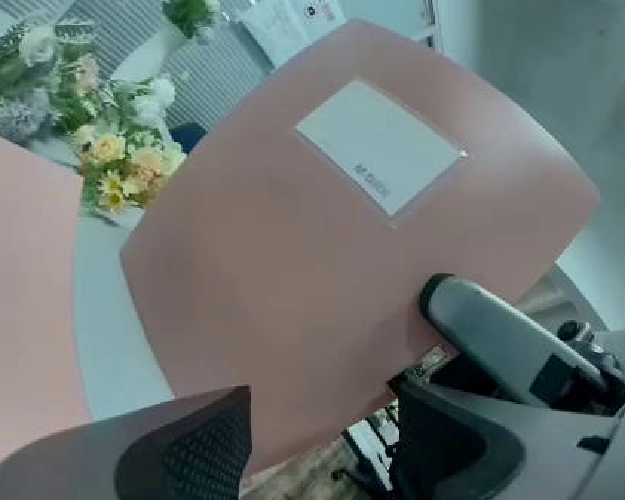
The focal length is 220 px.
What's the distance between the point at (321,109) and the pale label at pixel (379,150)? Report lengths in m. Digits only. 0.052
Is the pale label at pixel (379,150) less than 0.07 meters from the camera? No
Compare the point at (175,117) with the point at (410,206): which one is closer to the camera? point at (410,206)
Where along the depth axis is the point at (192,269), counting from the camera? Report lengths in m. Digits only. 0.150
